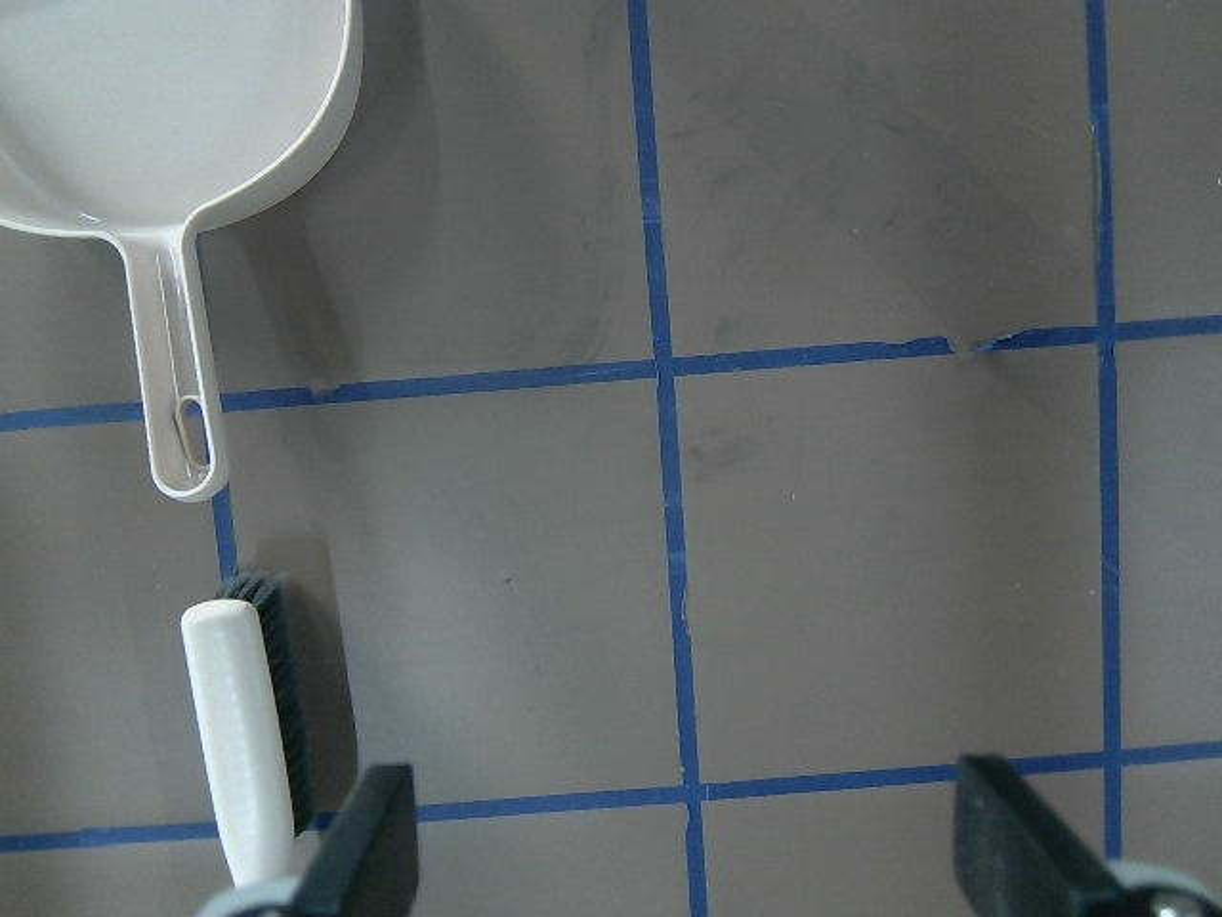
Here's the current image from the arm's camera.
1. how long is the brush handle seen at <222, 639>
14.5cm
2. Determine the physical width of the brush handle seen at <222, 639>.
3.6cm
